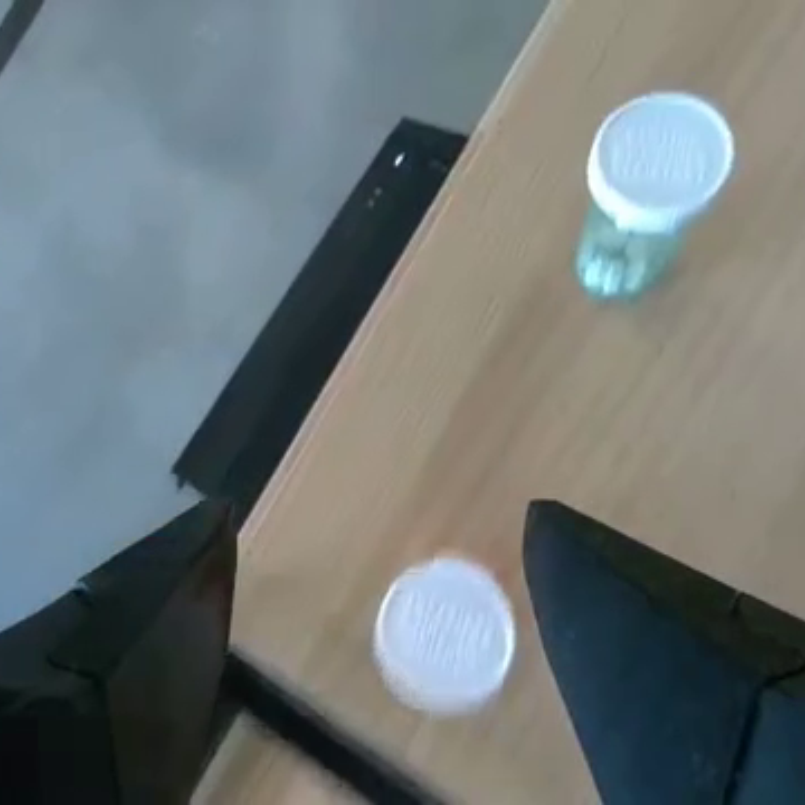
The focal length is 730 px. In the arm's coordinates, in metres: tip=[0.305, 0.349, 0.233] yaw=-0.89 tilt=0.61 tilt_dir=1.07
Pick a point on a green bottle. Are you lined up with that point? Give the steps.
Green bottle: pixel (649, 188)
Going straight down, the gripper lands at: (454, 546)
Error right in the picture ≈ 0.047 m
Error up in the picture ≈ 0.066 m
Picture right, in the arm's axes = (cos(yaw), sin(yaw)) = (cos(-0.89), sin(-0.89)) = (0.629, -0.777)
Picture up, in the arm's axes = (-sin(yaw), cos(yaw)) = (0.777, 0.629)
Move = error right × picture right + error up × picture up = 0.047 × (0.629, -0.777) + 0.066 × (0.777, 0.629) = (0.081, 0.005) m
Target = tip + move = (0.305, 0.349) + (0.081, 0.005) = (0.386, 0.354) m
Length of the move = √(0.081² + 0.005²) = 0.081 m
Lined up (within 0.02 m)? 0.081 ≥ 0.02, so no
